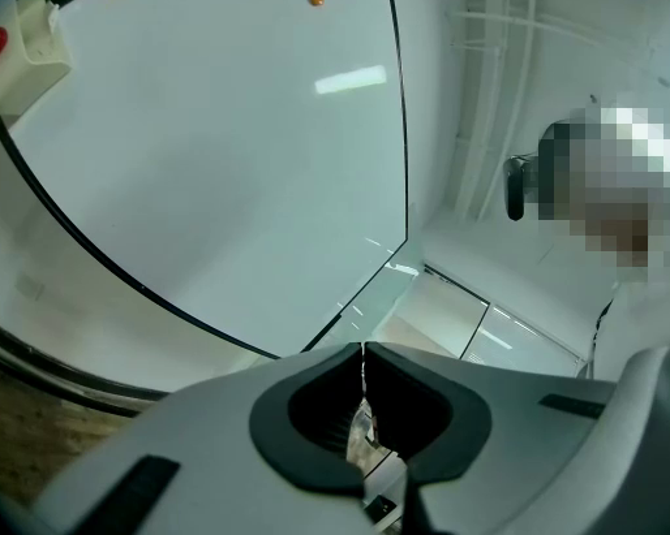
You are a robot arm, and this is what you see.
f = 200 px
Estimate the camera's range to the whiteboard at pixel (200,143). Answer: Maybe 27.3 cm.
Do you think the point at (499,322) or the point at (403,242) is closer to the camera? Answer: The closer one is the point at (403,242).
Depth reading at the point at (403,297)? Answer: I'd estimate 239.2 cm.
